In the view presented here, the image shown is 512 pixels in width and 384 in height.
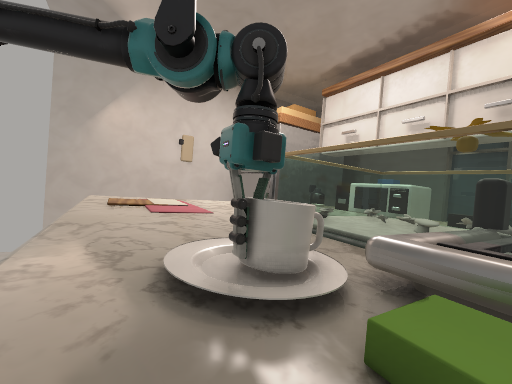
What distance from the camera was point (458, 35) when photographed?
2.22 meters

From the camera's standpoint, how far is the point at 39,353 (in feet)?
0.53

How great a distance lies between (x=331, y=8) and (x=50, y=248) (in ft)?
9.94

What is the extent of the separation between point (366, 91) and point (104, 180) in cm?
386.8

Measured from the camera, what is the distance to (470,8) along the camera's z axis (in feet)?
7.41

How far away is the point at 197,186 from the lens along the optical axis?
4.13 m

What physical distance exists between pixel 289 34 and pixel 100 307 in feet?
11.04

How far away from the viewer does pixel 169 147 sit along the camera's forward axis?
3.85 m

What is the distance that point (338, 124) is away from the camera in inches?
136.16

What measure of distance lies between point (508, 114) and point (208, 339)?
2.88 m

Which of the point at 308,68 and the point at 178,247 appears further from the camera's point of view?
the point at 308,68

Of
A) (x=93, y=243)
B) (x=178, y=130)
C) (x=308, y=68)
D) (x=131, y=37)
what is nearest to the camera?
(x=131, y=37)

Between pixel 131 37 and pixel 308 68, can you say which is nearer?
pixel 131 37

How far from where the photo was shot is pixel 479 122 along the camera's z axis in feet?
2.48

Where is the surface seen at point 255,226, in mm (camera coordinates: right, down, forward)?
(-1, 47, 317)

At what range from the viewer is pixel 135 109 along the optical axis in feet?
11.69

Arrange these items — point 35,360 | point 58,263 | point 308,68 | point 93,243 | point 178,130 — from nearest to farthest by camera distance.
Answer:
point 35,360 < point 58,263 < point 93,243 < point 308,68 < point 178,130

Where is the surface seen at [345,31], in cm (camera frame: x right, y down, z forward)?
(104.0, -186.5, 271.6)

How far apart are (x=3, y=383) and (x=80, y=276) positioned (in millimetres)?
164

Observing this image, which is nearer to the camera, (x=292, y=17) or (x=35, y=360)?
(x=35, y=360)

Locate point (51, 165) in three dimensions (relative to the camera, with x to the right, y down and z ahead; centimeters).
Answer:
(-271.1, -35.1, 309.9)

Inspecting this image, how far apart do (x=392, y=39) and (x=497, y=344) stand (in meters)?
3.57

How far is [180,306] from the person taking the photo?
0.772 feet
